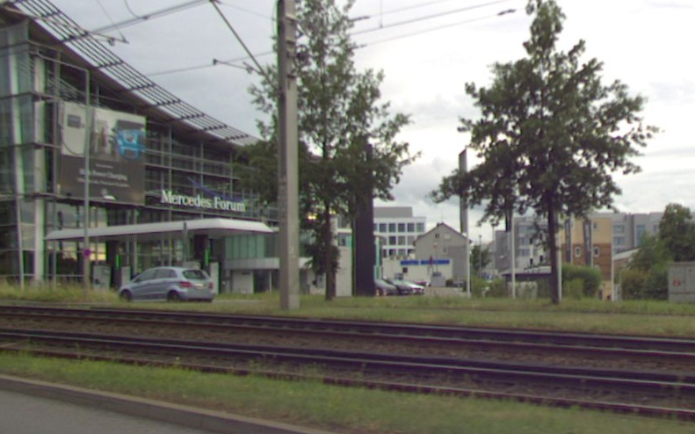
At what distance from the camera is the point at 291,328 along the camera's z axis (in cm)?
1889

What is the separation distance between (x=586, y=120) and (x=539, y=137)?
6.43ft

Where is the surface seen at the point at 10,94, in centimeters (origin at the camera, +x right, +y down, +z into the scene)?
(-2471, -882, 7181)

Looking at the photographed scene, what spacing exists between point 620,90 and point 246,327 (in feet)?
58.7

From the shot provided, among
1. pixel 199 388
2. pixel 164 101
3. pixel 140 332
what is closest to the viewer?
pixel 199 388

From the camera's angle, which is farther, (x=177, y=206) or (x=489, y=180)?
(x=177, y=206)

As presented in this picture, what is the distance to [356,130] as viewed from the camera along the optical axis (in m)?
37.1

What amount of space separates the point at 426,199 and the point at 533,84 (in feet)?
18.8

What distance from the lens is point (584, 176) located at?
2857 centimetres

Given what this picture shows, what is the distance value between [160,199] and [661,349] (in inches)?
2787

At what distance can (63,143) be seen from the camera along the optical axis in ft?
240

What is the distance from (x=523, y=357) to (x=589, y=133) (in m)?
16.9

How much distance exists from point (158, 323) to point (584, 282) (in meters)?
46.2

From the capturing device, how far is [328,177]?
35.4 meters

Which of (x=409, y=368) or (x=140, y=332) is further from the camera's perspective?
(x=140, y=332)

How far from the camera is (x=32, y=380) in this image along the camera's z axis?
11.8m

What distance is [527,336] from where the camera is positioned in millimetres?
14910

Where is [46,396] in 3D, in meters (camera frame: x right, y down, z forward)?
(-3.36, 2.00, 10.67)

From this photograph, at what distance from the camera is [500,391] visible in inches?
429

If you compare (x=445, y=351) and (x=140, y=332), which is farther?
(x=140, y=332)

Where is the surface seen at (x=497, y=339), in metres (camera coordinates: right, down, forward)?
(2.68, 2.11, 15.28)

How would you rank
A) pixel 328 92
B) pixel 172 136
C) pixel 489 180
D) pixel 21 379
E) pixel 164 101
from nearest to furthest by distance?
pixel 21 379, pixel 489 180, pixel 328 92, pixel 164 101, pixel 172 136

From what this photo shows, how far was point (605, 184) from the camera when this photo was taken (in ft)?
93.9
